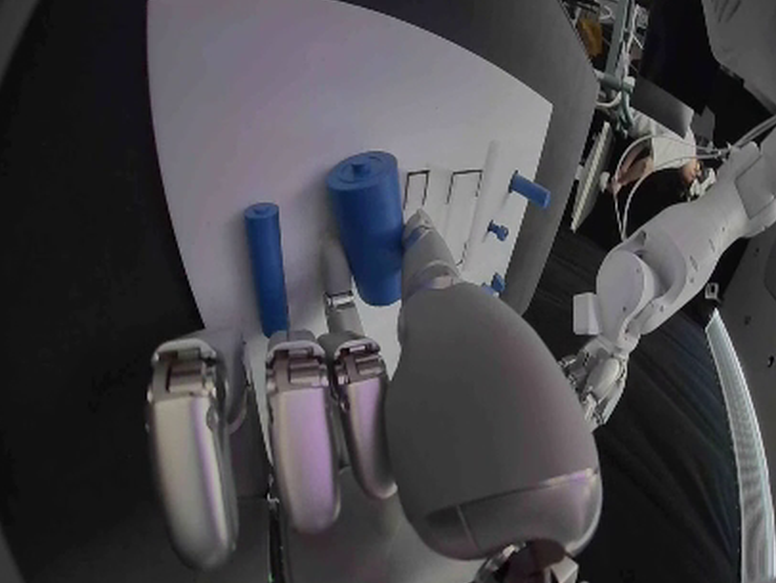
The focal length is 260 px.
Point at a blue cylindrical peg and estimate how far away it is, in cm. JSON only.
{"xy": [366, 226], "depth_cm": 11.2}
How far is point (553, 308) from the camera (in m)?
1.365
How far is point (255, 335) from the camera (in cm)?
11.7
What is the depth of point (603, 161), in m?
1.320
